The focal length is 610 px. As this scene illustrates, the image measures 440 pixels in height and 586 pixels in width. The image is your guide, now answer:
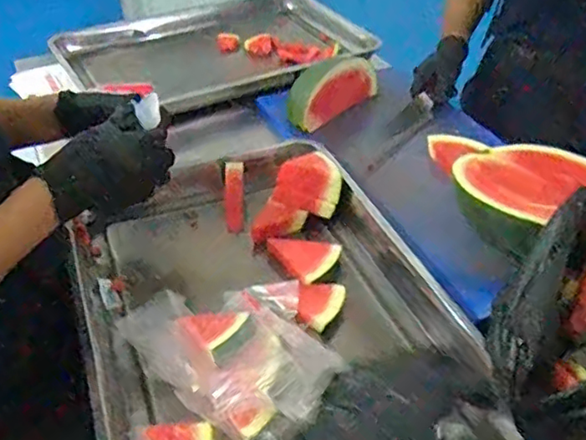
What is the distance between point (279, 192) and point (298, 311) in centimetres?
20.0

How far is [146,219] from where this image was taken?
0.891 metres

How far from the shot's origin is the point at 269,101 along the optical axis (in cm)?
111.7

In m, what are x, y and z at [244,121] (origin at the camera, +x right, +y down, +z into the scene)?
(-0.089, -0.180, 1.115)

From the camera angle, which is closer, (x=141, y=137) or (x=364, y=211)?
(x=141, y=137)

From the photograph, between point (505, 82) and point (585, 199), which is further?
point (505, 82)

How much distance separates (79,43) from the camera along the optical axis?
128.5 centimetres

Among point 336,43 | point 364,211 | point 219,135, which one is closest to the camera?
point 364,211

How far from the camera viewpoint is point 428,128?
1.021 m

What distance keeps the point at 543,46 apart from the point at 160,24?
2.677 feet

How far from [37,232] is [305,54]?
835 millimetres

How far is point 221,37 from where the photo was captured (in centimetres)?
136.5

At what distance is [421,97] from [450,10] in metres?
0.260

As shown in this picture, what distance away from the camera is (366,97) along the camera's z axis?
42.66 inches

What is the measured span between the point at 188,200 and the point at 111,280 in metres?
0.185

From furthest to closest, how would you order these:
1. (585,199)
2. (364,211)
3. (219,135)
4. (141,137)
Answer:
(219,135), (364,211), (141,137), (585,199)

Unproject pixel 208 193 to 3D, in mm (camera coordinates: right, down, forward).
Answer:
(-126, -39, 910)

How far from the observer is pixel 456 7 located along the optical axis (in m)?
1.180

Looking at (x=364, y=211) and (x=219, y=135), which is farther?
(x=219, y=135)

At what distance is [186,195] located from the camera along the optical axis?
904 mm

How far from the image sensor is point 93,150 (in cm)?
64.6

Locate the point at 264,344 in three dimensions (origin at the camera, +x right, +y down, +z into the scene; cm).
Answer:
(-2.9, 12.5, 61.2)

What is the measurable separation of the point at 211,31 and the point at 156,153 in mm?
817
